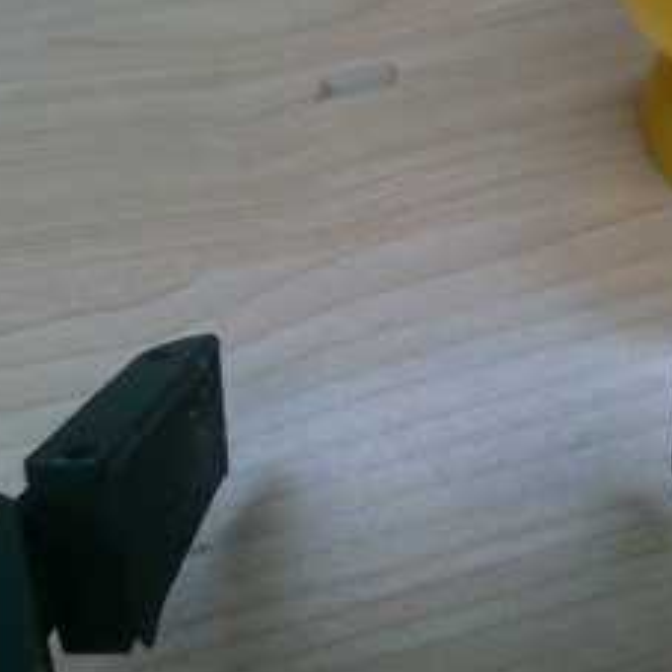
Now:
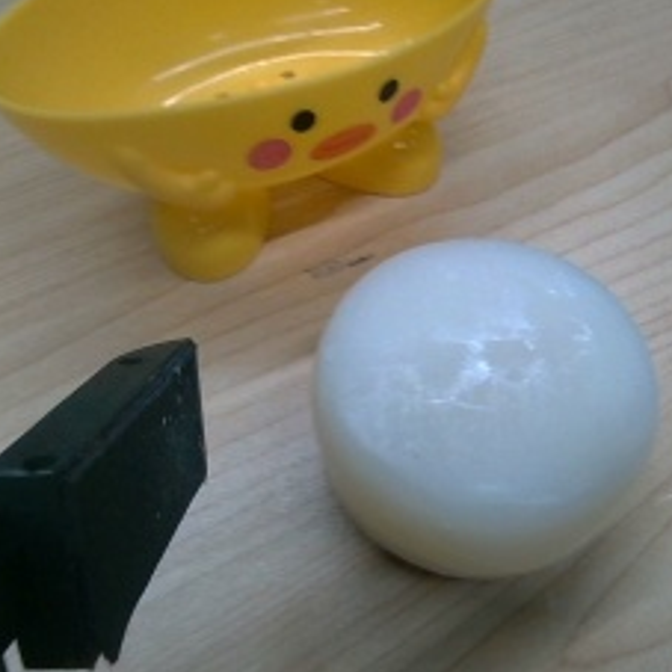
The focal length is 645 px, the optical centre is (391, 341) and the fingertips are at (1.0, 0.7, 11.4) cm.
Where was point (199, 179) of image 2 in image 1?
out of view
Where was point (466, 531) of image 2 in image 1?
out of view
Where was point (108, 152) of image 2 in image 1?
out of view
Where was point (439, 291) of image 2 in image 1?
out of view
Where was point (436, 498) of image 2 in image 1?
out of view
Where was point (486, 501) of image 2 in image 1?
out of view
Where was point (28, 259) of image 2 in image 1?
[500, 139]
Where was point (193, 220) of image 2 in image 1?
out of view
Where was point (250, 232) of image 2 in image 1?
out of view
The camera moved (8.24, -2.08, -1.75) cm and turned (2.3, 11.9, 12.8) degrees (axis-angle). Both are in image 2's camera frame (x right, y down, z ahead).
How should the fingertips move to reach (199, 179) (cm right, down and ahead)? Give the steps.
In image 1: out of view, so can't triangulate
Estimated depth ≈ 14.0 cm
Right of the camera = (x − centre x) × depth / focal length = (199 − 391) × 14.0 / 645 = -4.2 cm
Down from the camera = (y − centre y) × depth / focal length = (179 − 341) × 14.0 / 645 = -3.5 cm
Offset = (right, down, depth) − fingertips = (-4.2, -3.5, 14.0) − (1.0, 0.7, 11.4) = (-5.2, -4.2, 2.6) cm
Would closing now pinch that exact spot? no
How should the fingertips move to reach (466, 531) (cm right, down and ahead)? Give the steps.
In image 1: out of view, so can't triangulate
Estimated depth ≈ 10.5 cm
Right of the camera = (x − centre x) × depth / focal length = (466 − 391) × 10.5 / 645 = 1.2 cm
Down from the camera = (y − centre y) × depth / focal length = (531 − 341) × 10.5 / 645 = 3.1 cm
Offset = (right, down, depth) − fingertips = (1.2, 3.1, 10.5) − (1.0, 0.7, 11.4) = (0.2, 2.4, -0.9) cm
Would closing now pinch that exact spot? no
